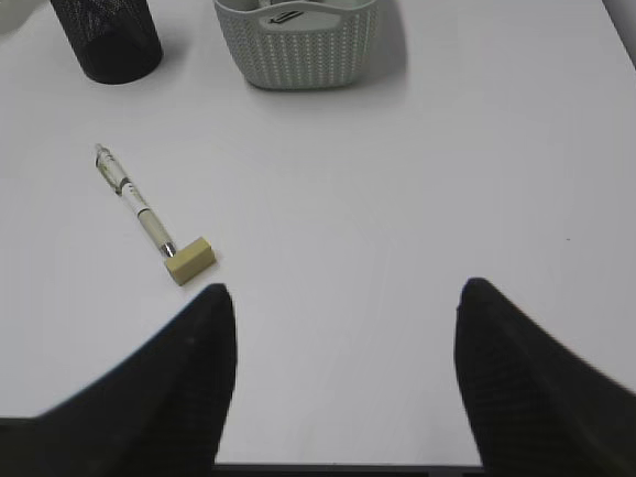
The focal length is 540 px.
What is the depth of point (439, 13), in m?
0.577
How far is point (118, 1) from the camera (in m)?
0.461
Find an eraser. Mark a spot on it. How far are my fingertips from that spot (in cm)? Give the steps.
Where the fingertips would meet: pixel (349, 324), depth ≈ 12.1 cm
Eraser: pixel (189, 260), depth ≈ 37.0 cm
Ahead = object depth - fingertip depth = 37.0 - 12.1 = 24.9 cm
Right of the fingertips ≈ -11.1 cm
Down from the fingertips ≈ 0.8 cm
Total distance = √(ahead² + right² + down²) = √(24.9² + (-11.1)² + 0.8²) = 27.3 cm
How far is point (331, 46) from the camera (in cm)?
45.6
